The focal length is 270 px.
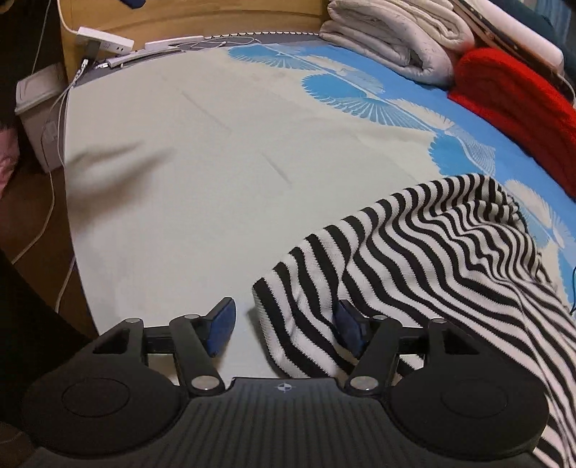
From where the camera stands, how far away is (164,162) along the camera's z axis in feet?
0.874

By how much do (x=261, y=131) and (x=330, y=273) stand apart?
0.245 meters

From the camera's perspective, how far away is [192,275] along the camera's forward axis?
7.39 inches

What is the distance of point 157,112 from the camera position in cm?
34.1

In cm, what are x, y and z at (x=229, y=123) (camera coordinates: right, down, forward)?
(-7.8, -16.1, 33.3)

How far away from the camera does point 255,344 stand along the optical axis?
0.161 m

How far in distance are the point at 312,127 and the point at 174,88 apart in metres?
0.280

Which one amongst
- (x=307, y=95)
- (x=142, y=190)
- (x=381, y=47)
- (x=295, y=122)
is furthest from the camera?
(x=381, y=47)

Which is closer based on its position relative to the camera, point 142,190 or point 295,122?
point 142,190

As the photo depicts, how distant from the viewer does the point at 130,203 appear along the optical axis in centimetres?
22.3

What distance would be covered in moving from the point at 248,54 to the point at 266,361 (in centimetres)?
73.7

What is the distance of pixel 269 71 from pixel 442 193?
1.578 feet

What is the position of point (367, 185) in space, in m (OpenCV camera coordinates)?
(0.087, -0.064, 0.283)

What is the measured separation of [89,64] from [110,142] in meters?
0.522

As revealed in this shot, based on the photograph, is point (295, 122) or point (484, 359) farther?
point (295, 122)

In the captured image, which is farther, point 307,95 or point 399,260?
point 307,95

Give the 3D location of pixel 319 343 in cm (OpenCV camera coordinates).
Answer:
(1.6, 5.2, 13.3)

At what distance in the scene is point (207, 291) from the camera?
182 millimetres

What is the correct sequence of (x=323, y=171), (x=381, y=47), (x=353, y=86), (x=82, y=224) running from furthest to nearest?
(x=381, y=47) > (x=353, y=86) > (x=323, y=171) > (x=82, y=224)

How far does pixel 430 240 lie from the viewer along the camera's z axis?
0.582 feet

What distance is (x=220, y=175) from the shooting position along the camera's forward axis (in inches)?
10.28

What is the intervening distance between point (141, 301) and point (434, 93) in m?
0.911

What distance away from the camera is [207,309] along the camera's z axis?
0.173 m
